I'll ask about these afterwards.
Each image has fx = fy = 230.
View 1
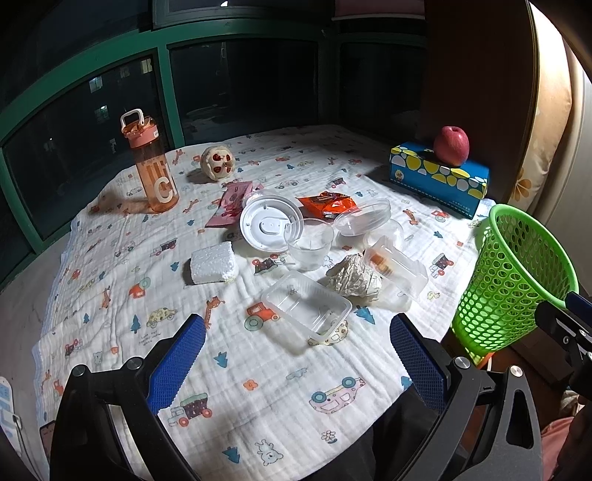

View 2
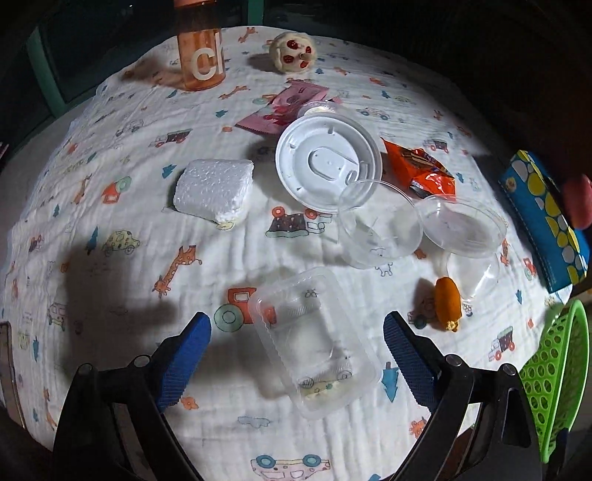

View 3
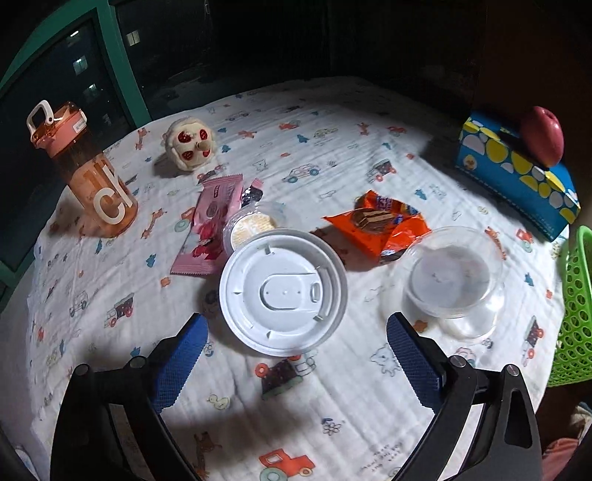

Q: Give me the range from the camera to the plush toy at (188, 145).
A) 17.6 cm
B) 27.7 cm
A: B)
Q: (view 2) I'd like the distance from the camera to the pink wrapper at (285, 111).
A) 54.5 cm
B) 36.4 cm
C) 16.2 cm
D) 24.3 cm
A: D)
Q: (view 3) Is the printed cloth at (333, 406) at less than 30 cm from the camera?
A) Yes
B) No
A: A)
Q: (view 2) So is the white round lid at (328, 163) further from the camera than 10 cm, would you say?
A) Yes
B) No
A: A)
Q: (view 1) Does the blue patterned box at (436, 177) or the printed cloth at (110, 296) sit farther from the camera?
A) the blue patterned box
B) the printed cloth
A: A)
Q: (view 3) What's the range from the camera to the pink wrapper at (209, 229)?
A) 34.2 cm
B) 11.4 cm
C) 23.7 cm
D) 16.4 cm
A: C)
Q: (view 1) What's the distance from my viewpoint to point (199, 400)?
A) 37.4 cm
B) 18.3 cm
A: B)
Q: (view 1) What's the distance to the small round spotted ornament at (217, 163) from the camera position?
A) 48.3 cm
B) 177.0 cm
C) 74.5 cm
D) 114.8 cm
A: A)
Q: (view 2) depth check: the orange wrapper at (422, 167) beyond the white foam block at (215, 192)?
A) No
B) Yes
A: B)
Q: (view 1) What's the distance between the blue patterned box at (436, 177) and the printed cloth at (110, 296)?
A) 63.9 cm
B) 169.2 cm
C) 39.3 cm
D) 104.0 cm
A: A)
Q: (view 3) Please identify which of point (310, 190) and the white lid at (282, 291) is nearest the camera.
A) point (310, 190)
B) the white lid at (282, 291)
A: B)
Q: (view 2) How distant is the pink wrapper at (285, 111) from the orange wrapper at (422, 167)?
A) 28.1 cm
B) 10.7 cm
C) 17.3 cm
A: C)
